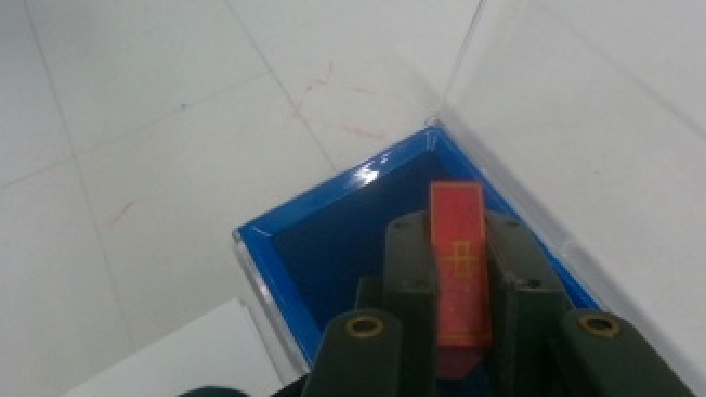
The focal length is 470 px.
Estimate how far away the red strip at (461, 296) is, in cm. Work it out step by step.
Physical size ≈ 4.0 cm
Endpoints: (456, 184), (465, 372)
Apparent size = √((465 − 456)² + (372 − 184)²) = 188 px
Distance from the camera = focal length × physical size / apparent size = 470 × 4.0 / 188 = 10.0 cm
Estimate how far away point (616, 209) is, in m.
0.177
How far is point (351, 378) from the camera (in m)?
0.060
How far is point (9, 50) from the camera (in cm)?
23.4
